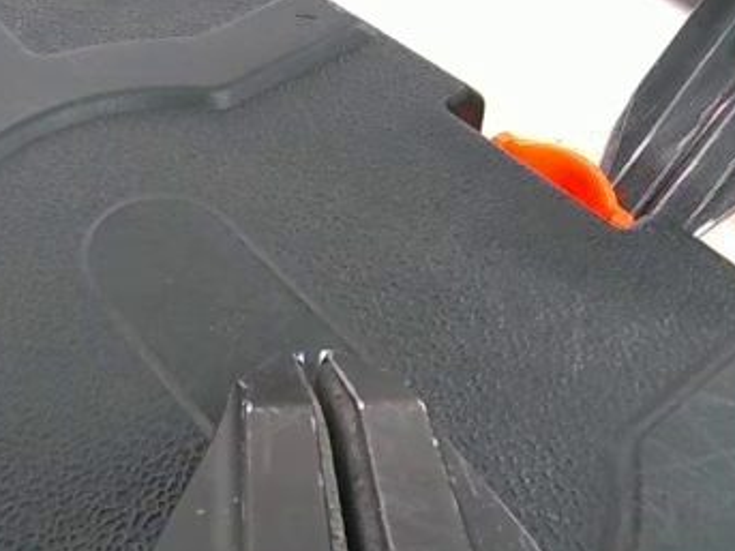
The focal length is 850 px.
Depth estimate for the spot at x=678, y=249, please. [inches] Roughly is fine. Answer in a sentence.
From the viewpoint of this photo, the spot at x=678, y=249 is 6 in away.
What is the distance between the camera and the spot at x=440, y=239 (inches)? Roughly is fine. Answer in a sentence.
From the viewpoint of this photo, the spot at x=440, y=239 is 6 in away.
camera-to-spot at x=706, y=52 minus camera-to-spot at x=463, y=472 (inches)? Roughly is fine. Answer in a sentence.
Along the optical axis, the spot at x=706, y=52 is offset behind the spot at x=463, y=472 by 3 in.
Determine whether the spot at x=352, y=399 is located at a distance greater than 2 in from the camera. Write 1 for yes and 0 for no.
1
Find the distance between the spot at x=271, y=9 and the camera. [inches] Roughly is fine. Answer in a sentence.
The spot at x=271, y=9 lies at roughly 6 in from the camera.
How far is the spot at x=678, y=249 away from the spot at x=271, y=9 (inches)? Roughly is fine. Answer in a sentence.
Taking depth into account, the spot at x=678, y=249 and the spot at x=271, y=9 are 3 in apart.
